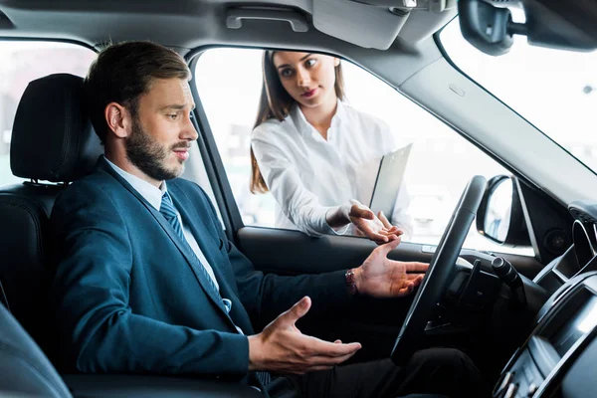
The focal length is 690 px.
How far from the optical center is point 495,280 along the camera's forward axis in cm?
173

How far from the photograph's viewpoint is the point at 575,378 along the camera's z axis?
1288mm

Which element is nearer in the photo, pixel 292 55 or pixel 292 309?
pixel 292 309

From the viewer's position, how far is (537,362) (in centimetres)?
147

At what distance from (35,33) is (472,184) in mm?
1611

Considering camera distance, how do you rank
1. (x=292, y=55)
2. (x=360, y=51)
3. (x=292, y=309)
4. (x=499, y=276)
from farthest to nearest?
(x=292, y=55), (x=360, y=51), (x=499, y=276), (x=292, y=309)

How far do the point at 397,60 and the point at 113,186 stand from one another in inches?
36.7

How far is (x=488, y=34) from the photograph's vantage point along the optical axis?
47.9 inches

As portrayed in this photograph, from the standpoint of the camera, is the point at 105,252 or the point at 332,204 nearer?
the point at 105,252

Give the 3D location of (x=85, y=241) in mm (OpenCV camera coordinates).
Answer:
(-466, 92, 1511)

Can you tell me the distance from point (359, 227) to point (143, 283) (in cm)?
82

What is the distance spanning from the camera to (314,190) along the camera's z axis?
290 cm

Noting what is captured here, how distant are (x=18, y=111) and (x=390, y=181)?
4.89 ft

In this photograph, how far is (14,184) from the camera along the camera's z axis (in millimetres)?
1820

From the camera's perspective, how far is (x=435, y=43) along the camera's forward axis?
2.04 m

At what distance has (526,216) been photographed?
2.04m

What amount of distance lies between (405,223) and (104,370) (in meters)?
1.59

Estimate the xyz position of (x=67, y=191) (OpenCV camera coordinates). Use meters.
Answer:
(-0.56, -0.02, 1.67)

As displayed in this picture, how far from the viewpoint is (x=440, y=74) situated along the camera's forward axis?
2047 mm

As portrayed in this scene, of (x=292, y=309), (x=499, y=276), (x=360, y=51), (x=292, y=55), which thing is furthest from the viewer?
(x=292, y=55)

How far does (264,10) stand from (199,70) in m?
0.44

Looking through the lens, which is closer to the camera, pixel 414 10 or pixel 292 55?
pixel 414 10

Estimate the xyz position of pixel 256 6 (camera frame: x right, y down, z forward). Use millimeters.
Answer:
(-134, -611, 2197)
